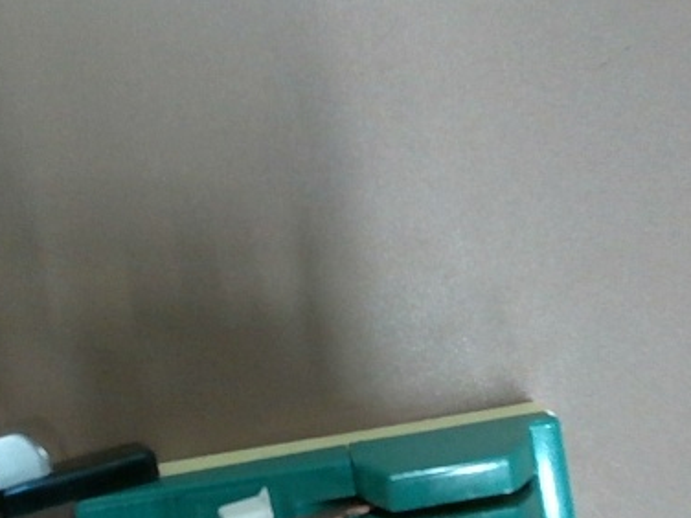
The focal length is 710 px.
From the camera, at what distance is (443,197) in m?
0.20

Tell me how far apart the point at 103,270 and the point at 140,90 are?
51 millimetres

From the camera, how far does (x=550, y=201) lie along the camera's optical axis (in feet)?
0.66

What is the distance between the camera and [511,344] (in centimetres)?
19.8

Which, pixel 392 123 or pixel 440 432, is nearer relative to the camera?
pixel 440 432

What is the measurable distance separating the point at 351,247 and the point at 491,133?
0.164ft

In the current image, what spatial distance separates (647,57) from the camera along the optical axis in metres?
0.20

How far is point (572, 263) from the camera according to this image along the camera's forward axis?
200 mm

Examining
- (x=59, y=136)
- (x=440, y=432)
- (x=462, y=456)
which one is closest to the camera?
(x=462, y=456)

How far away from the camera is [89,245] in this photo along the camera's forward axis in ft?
0.64

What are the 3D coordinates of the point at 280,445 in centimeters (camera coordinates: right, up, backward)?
(-1.8, -5.1, -19.1)

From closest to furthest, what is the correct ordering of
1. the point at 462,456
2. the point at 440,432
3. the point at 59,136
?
the point at 462,456, the point at 440,432, the point at 59,136

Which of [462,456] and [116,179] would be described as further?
[116,179]

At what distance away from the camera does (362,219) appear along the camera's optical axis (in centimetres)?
19.9

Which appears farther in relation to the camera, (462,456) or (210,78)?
(210,78)

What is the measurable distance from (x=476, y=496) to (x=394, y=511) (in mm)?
19

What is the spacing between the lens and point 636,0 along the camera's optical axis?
20.6cm

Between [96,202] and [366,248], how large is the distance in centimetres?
7.6

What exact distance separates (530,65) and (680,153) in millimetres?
48

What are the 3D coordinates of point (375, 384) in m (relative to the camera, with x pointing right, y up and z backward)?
(0.008, -0.035, -0.195)

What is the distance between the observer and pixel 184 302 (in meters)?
0.20

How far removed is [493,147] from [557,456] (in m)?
0.08

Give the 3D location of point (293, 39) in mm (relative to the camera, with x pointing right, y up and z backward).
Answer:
(-15, 61, -202)
